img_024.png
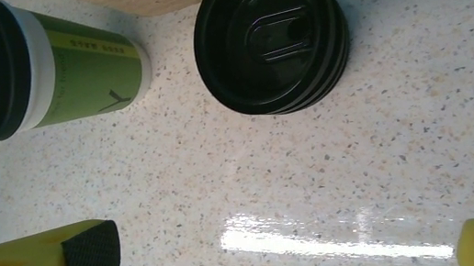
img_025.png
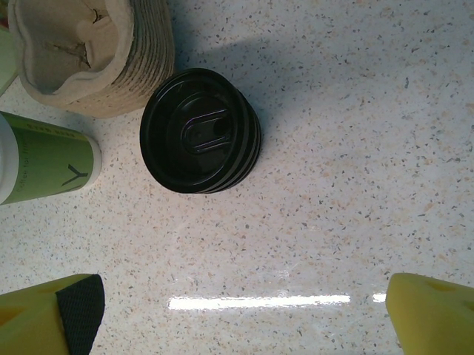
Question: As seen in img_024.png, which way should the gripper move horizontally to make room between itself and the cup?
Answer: right

